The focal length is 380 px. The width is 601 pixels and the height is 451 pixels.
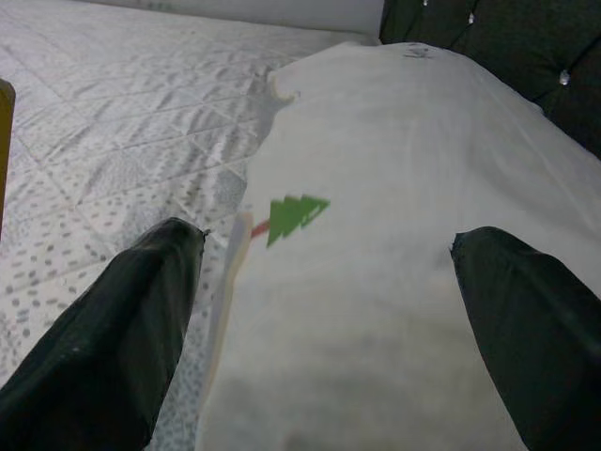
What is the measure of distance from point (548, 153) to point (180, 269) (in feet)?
0.87

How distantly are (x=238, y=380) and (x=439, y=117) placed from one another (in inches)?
8.98

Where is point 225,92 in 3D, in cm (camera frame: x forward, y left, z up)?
(74.4, 15.2, 25.4)

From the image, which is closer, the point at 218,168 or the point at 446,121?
the point at 446,121

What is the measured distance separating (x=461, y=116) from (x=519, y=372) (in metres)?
0.25

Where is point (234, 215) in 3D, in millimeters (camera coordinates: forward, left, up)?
(453, 82, 8)

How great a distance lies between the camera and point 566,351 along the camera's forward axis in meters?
0.06

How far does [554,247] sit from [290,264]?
139 mm

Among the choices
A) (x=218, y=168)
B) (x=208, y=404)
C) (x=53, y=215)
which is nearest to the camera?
(x=208, y=404)

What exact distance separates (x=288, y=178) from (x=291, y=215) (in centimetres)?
4.1

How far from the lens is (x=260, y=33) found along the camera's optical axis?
45.53 inches

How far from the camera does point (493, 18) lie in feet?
1.81

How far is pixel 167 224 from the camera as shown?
0.09m

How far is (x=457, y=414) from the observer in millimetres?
178

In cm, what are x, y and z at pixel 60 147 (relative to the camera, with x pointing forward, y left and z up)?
(52.1, 33.6, 10.4)

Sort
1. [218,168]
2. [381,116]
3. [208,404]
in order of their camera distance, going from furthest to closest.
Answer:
1. [218,168]
2. [381,116]
3. [208,404]

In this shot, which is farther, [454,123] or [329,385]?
[454,123]

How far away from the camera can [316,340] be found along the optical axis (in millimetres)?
199

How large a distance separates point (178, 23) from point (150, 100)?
626 mm

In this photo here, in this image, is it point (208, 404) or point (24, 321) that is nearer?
point (208, 404)

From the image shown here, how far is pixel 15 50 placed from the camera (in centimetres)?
80.9

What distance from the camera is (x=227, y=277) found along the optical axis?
24.8 cm

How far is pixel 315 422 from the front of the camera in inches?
7.49
